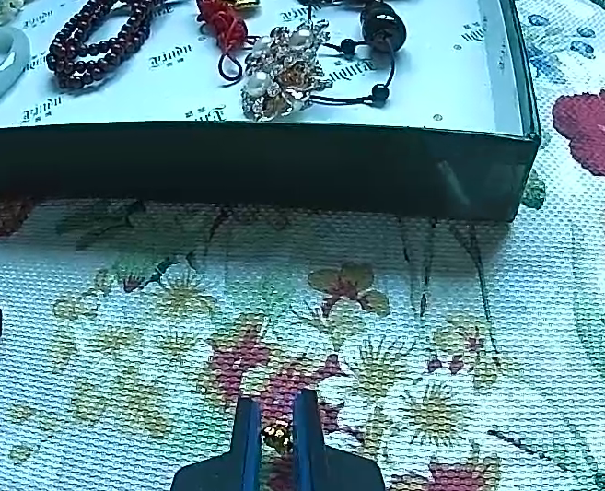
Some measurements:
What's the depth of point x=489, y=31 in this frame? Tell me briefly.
The camera is separated from point x=489, y=31 by 20.4 cm.
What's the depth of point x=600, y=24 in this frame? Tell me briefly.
The camera is separated from point x=600, y=24 by 22.0 cm.
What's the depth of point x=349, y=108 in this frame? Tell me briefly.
The camera is separated from point x=349, y=108 by 19.4 cm.
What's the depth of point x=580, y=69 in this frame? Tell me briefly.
The camera is separated from point x=580, y=69 by 20.0 cm.
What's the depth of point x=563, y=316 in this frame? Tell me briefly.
The camera is separated from point x=563, y=316 by 14.2 cm.
